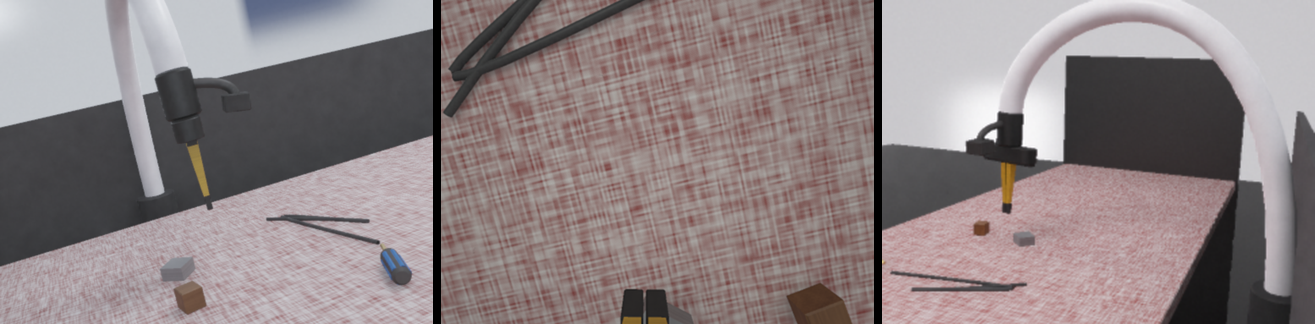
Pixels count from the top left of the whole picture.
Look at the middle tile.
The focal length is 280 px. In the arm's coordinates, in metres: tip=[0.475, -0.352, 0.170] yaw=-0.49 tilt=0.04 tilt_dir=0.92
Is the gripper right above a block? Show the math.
Block: at (821, 315)
Where the gripper would land: (643, 240)
Offset right in the image ≈ 0.112 m
Offset up in the image ≈ -0.041 m
Image right, in the arm's axes = (cos(yaw), sin(yaw)) = (cos(-0.49), sin(-0.49)) = (0.882, -0.471)
Image up, in the arm's axes = (-sin(yaw), cos(yaw)) = (0.471, 0.882)
Move = offset right * image right + offset up * image up = 0.112 * (0.882, -0.471) + (-0.041) * (0.471, 0.882) = (0.079, -0.089) m
Goal = tip + move = (0.475, -0.352) + (0.079, -0.089) = (0.554, -0.441) m
Length of the move = sqrt(0.079^2 + (-0.089)^2) = 0.119 m
Lined up (within 0.02 m)? 0.119 >= 0.02, so no
